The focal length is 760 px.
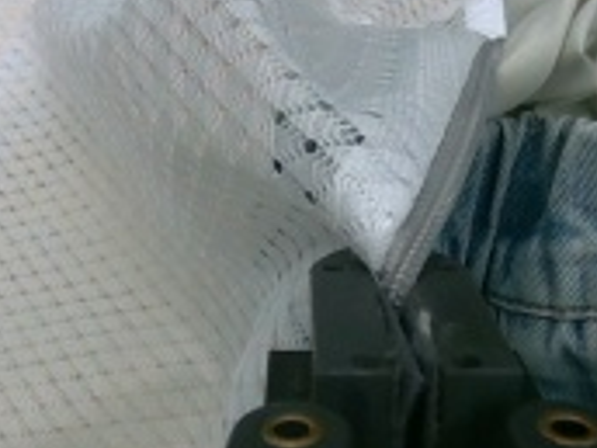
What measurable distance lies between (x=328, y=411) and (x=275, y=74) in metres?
0.073

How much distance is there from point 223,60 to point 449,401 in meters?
0.086

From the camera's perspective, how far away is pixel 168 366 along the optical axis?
20.9cm

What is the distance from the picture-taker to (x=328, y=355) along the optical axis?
0.259 ft

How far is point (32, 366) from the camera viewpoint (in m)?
0.218

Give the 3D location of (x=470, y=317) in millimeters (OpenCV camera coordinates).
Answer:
(20, 11, 85)

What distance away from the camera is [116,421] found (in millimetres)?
207

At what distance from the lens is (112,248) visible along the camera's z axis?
224 mm

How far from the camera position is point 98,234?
0.746 ft

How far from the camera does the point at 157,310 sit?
0.214m

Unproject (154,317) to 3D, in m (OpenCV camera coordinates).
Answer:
(-0.041, 0.027, 0.214)

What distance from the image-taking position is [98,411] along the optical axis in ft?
0.685

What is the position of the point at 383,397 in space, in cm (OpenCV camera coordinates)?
(0.9, 1.8, 7.5)

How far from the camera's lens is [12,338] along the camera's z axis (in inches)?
8.79
